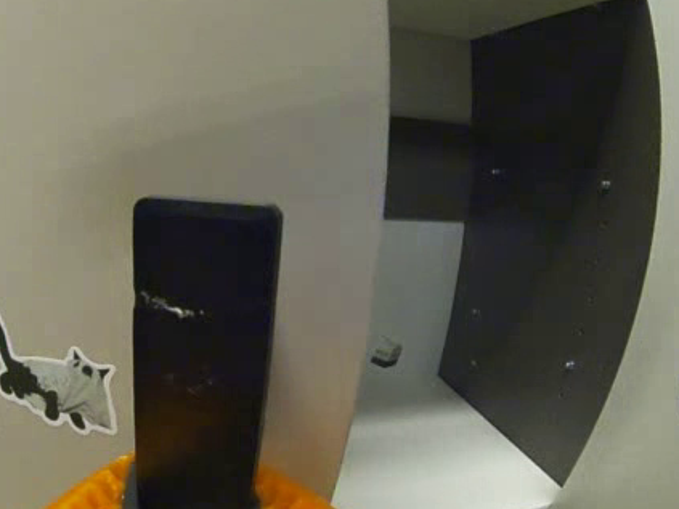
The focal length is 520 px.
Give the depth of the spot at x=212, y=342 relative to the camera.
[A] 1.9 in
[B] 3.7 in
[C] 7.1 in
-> [B]
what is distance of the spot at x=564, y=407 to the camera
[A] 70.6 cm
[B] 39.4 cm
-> [B]
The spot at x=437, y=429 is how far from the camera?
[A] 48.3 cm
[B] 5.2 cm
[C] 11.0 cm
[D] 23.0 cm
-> [A]
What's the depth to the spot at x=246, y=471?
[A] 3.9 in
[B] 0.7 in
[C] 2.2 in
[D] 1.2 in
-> [A]
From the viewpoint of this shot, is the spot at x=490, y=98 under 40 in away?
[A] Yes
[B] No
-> [A]
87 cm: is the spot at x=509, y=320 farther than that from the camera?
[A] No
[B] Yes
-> [A]
